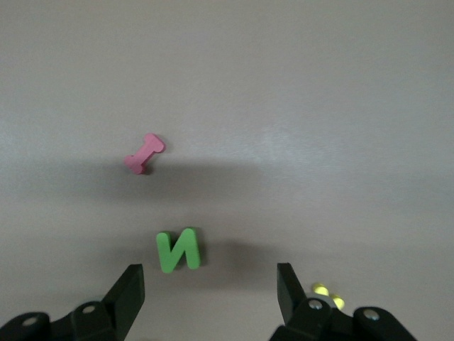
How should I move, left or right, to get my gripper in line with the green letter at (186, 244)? Left, I think.
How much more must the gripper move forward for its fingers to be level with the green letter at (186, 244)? Something like 5 centimetres.
